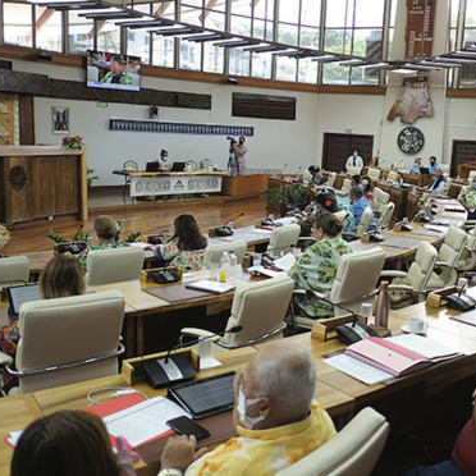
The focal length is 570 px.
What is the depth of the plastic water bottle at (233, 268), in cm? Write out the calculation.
Edge pixels: (232, 250), (232, 283)
Physical size ≈ 26.7 cm
Size in the image = 283 − 250 = 33 px
Depth = focal length × physical size / size in the image = 570 × 26.7 / 33 = 461.2 cm
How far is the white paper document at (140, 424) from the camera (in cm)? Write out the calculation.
Edge pixels: (113, 435), (181, 407)
Physical size ≈ 26.5 cm
Size in the image = √((181 − 113)² + (435 − 407)²) = 74 px
Depth = focal length × physical size / size in the image = 570 × 26.5 / 74 = 204.1 cm
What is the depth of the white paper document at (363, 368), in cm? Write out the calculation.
Edge pixels: (328, 357), (384, 381)
Physical size ≈ 27.9 cm
Size in the image = √((384 − 328)² + (381 − 357)²) = 61 px
Depth = focal length × physical size / size in the image = 570 × 27.9 / 61 = 260.7 cm
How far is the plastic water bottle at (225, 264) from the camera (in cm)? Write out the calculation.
Edge pixels: (225, 251), (224, 282)
Physical size ≈ 23.2 cm
Size in the image = √((225 − 224)² + (282 − 251)²) = 31 px
Depth = focal length × physical size / size in the image = 570 × 23.2 / 31 = 426.6 cm
